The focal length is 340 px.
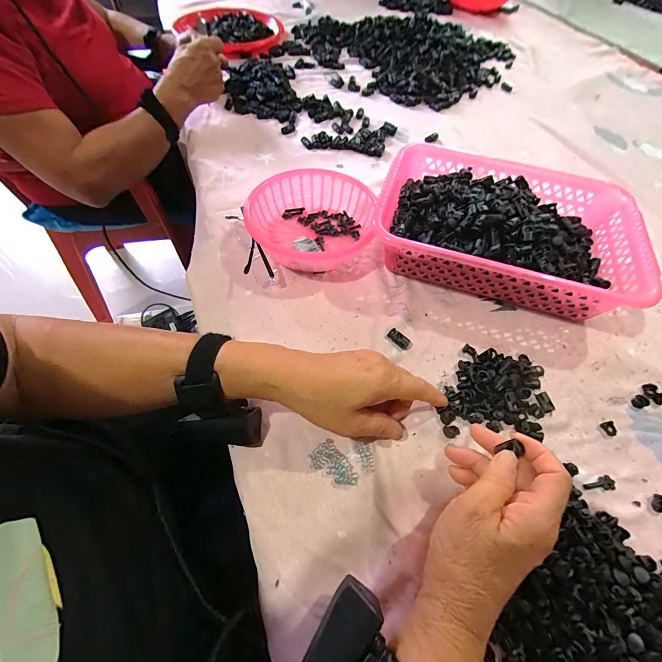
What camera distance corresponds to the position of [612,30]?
106.2 centimetres

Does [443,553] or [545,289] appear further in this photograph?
[545,289]

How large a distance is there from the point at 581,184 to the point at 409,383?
397mm

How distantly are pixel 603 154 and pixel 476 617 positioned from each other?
2.593 ft

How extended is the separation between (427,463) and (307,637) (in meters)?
0.16

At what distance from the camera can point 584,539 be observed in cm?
26.6

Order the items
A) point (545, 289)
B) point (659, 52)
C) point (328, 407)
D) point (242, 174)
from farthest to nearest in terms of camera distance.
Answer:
point (659, 52), point (242, 174), point (545, 289), point (328, 407)

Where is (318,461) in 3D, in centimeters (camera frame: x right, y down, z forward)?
(-1.1, 11.9, 30.7)

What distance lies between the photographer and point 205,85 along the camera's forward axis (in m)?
0.56

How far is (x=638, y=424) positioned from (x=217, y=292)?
1.565ft

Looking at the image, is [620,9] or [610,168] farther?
[620,9]

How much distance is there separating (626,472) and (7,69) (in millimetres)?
849

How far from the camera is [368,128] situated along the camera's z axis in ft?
2.04

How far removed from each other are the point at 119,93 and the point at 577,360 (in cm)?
92.1

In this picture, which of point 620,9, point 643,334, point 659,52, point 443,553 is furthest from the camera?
point 620,9

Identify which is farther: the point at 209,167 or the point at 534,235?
the point at 209,167

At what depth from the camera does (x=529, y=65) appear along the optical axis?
2.758 ft

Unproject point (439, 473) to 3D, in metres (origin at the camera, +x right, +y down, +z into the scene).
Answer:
(0.099, 0.130, 0.306)

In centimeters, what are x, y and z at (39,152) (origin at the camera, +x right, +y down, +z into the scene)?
(-40.6, -25.0, 47.0)

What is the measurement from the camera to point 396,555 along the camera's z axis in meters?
0.27

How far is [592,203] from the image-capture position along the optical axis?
0.46 meters

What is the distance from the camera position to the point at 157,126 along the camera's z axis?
55.2 cm

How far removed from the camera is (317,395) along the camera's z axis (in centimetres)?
26.7
